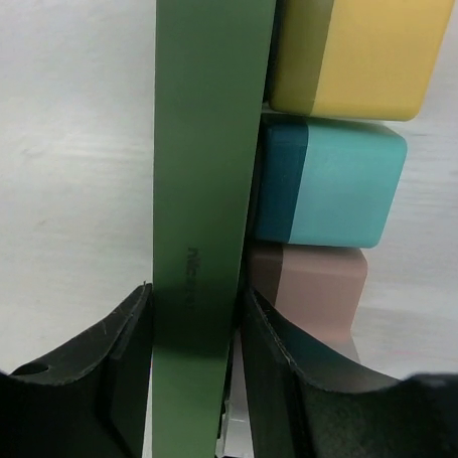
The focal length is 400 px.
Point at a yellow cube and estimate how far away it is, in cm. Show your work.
Position in the image: (355, 57)
Endpoints: (278, 53), (435, 60)
Span in the image = sqrt((435 - 278)**2 + (60 - 53)**2) = 157 px
Physical span ~ 4.2 cm
Depth = focal length * physical span / span in the image = 400 * 4.2 / 157 = 10.7 cm
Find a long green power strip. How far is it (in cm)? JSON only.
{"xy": [211, 52], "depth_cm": 9.9}
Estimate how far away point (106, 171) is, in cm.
16.5
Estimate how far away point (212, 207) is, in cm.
11.9
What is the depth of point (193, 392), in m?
0.151
